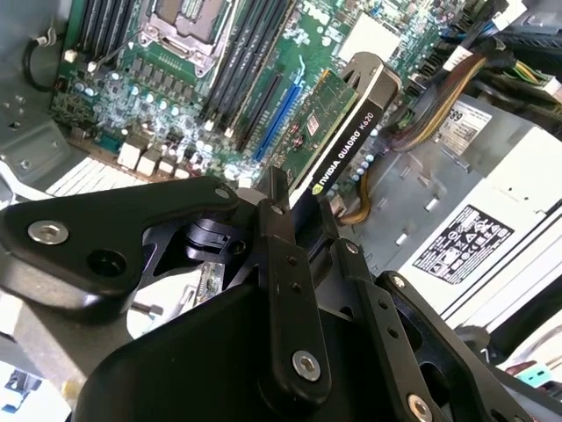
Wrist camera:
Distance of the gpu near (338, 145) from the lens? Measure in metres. The camera is 0.144 metres from the gpu near (338, 145).
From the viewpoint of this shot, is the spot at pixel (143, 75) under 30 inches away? Yes
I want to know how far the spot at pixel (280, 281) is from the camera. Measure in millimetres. The camera is 82 millimetres from the spot at pixel (280, 281).
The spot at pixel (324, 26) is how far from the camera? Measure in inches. I'd say 12.6 inches.
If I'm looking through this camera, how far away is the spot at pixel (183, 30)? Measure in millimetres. The spot at pixel (183, 30) sits about 314 millimetres away.
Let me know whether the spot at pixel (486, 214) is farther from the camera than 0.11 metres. Yes
